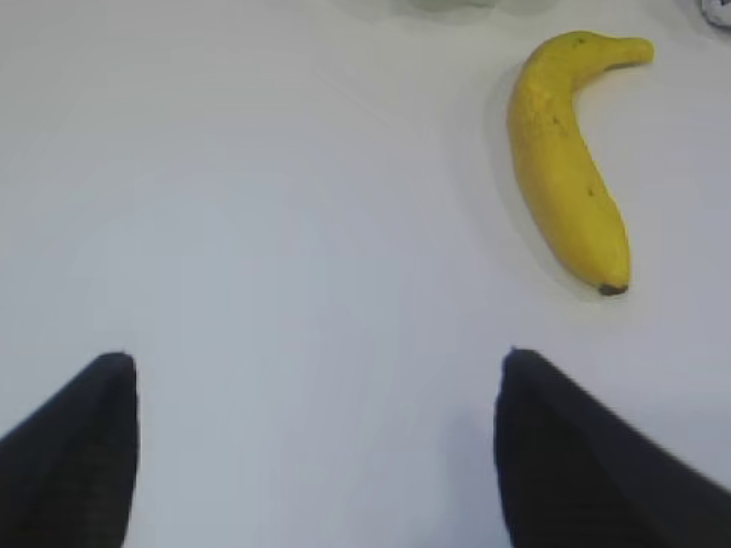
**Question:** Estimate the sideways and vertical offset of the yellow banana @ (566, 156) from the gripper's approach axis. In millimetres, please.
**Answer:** Right: 136 mm; down: 43 mm.

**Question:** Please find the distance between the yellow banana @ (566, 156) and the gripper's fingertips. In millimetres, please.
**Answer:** 312 mm.

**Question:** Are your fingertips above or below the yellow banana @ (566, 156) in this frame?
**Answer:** Below.

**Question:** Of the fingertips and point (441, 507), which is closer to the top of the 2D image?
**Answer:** The fingertips.

